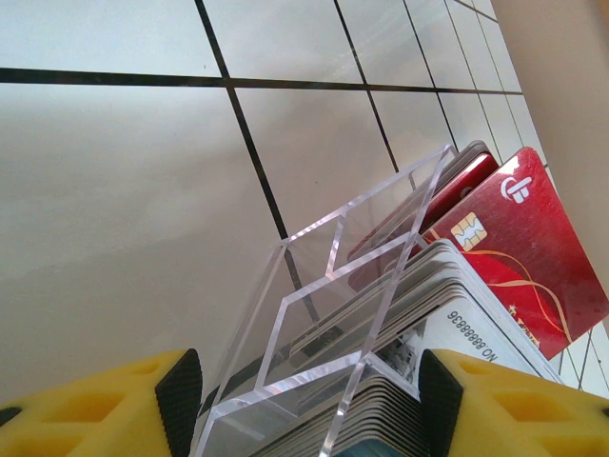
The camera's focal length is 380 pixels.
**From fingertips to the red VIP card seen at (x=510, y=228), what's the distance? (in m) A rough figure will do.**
Approximately 0.07 meters.

